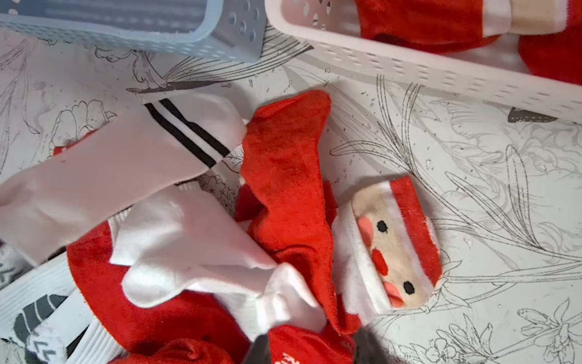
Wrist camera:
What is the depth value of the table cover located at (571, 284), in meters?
Roughly 0.202 m.
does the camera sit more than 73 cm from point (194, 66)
No.
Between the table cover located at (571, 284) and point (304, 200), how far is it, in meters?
Roughly 0.171 m.
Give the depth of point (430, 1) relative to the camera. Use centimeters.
Roughly 19.8 cm.
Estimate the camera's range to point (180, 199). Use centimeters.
Roughly 24.4 cm.
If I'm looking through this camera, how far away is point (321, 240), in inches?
Roughly 8.5 in.
